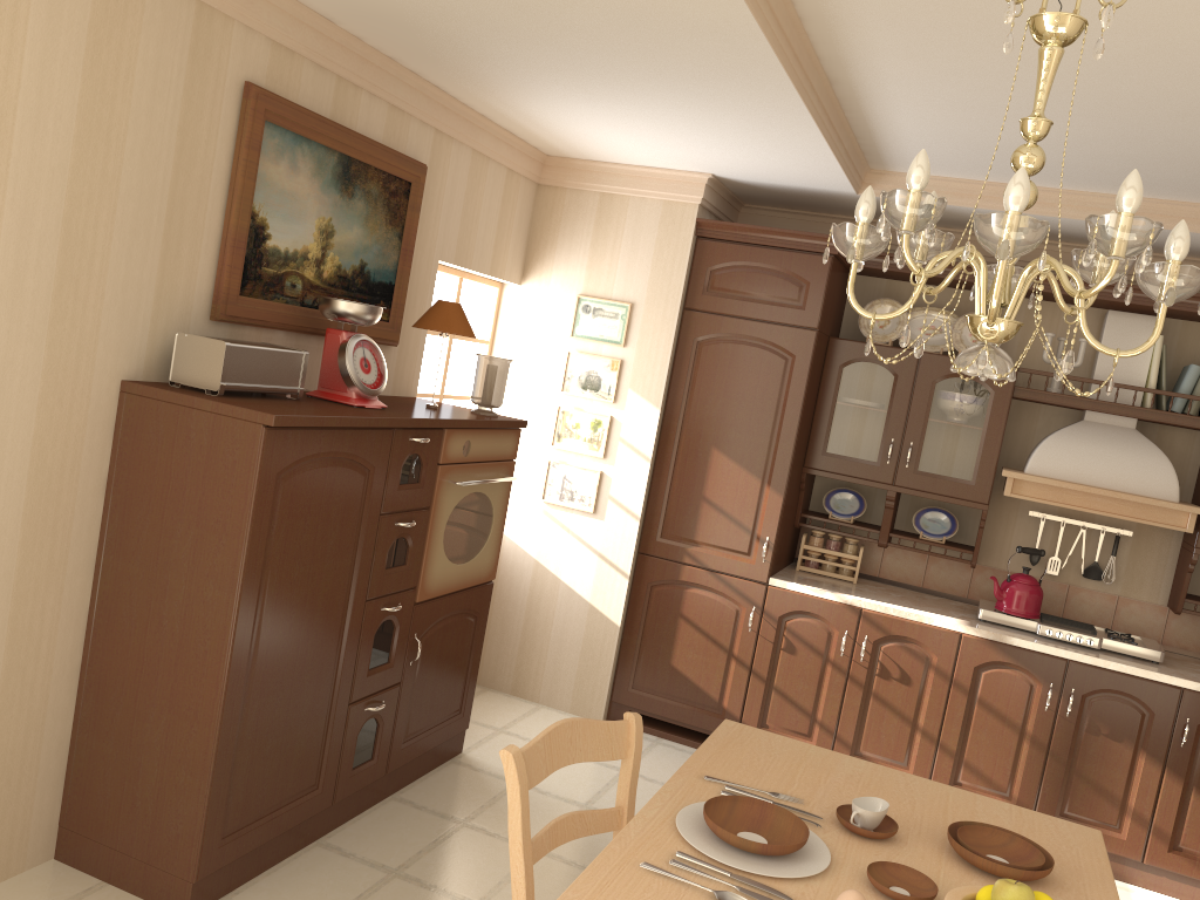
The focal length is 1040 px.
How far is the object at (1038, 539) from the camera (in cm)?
463.4
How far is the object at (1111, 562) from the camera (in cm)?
453.1
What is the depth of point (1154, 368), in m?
4.365
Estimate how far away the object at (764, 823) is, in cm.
199.0
